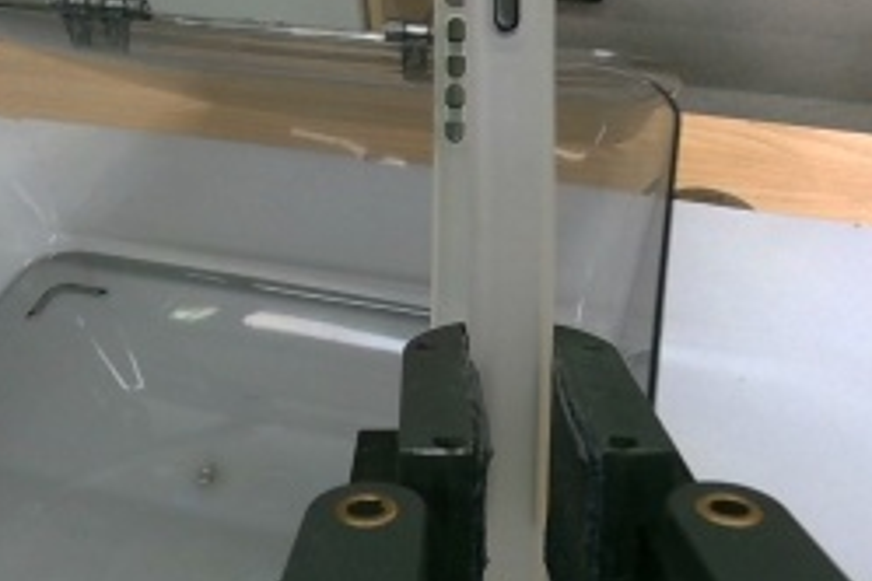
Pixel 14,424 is 0.0 cm above the work surface.
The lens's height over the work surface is 19.8 cm.
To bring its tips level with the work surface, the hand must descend 10.8 cm.
